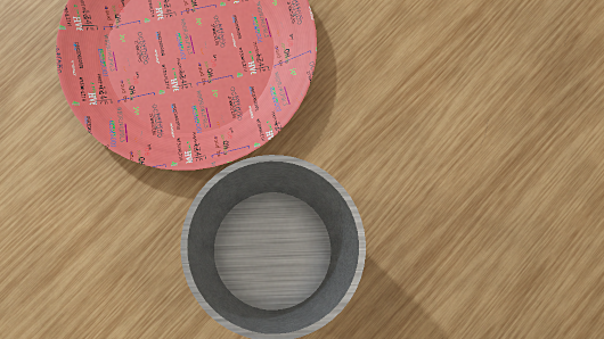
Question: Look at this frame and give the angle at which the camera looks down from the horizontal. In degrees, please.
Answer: 78°

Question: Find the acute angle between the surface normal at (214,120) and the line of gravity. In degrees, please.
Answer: 0°

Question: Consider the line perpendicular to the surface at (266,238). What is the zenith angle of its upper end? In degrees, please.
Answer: 0°

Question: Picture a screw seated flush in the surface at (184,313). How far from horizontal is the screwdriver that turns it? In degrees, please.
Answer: 90°

